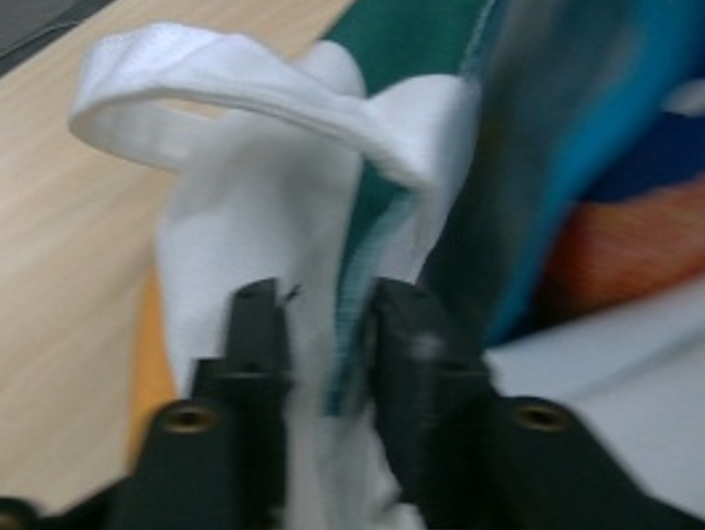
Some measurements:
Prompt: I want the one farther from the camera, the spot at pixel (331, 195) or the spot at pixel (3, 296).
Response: the spot at pixel (3, 296)

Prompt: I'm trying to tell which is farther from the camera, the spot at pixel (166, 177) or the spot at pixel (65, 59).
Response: the spot at pixel (65, 59)

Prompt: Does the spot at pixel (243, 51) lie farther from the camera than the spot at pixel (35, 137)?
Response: no

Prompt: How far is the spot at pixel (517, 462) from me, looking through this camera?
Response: roughly 6.3 cm

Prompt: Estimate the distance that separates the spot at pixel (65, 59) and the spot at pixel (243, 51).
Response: roughly 22.8 cm

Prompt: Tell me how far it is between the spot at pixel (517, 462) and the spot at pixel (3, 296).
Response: roughly 22.7 cm

